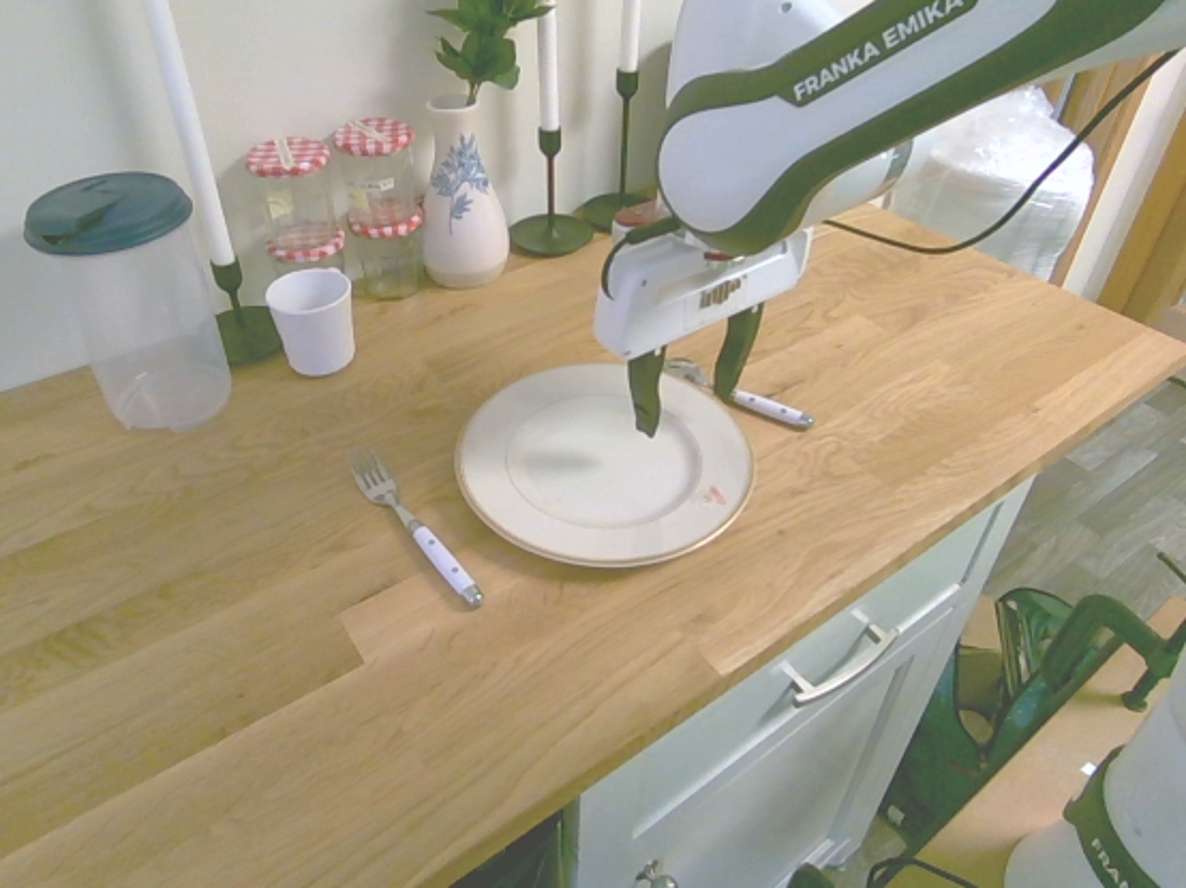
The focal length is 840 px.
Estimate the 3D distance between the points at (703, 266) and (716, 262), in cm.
1.0
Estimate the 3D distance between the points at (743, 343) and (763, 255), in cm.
8.5
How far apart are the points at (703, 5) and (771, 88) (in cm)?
14.0
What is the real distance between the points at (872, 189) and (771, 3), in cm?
12.7
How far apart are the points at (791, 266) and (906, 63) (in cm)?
32.3
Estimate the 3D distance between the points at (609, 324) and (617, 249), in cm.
5.6
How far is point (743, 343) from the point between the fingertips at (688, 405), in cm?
7.1
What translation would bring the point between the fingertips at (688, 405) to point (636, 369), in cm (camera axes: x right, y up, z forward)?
-5.1, 3.1, -5.6
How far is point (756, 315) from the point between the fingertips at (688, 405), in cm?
9.6
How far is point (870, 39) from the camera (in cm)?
36.7
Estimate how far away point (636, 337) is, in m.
0.608
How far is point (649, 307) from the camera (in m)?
0.600
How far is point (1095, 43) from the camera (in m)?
0.322
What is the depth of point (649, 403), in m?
0.676
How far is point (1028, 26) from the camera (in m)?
0.326
